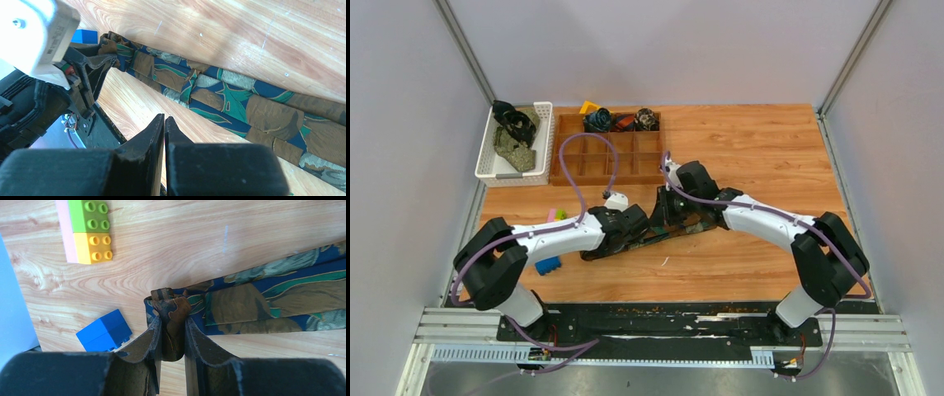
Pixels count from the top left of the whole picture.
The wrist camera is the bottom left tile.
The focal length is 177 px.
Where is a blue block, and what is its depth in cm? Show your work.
Position in the image: (104, 331)
Edges: (96, 320), (113, 349)
Apparent size = sqrt((113 - 96)**2 + (349 - 320)**2) = 34 px
Physical size ~ 4.1 cm
Distance = focal length * physical size / apparent size = 177 * 4.1 / 34 = 21.3 cm
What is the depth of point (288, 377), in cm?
3.2
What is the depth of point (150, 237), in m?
0.180
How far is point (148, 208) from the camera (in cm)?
17.2
